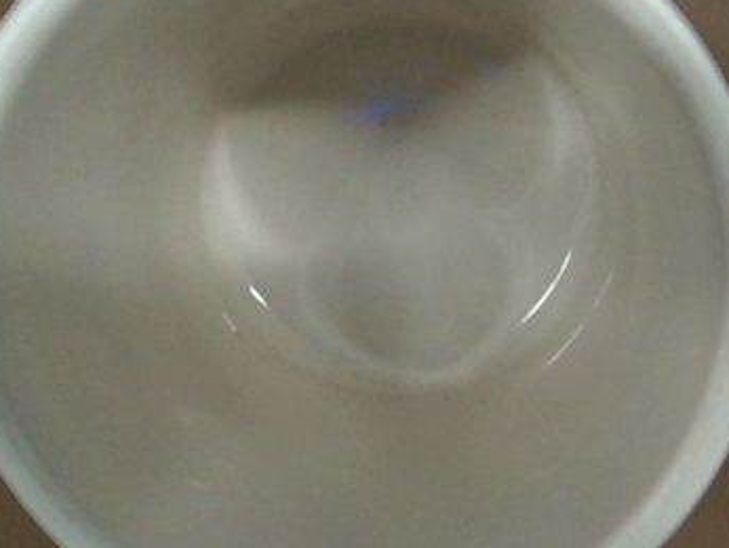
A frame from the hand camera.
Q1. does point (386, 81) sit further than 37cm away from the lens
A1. No

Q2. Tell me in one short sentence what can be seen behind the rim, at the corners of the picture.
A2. A plain brown surface is behind the rim at the corners.

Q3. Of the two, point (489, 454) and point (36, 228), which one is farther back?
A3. Point (489, 454)

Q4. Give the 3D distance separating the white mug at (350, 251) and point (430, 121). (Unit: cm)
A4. 3.4cm

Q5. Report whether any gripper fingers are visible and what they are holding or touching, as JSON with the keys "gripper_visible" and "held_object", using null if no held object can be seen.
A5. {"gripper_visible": false, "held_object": null}

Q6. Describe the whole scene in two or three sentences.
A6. The camera looks straight down into a round, pale container, like a white mug or cup, which fills nearly the whole view. Its smooth inside shows curved bright reflections, a shadow near the top and a small bluish glint. Bits of brown show outside the rim at the corners.

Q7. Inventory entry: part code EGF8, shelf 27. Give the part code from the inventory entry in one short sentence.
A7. The part code is EGF8.

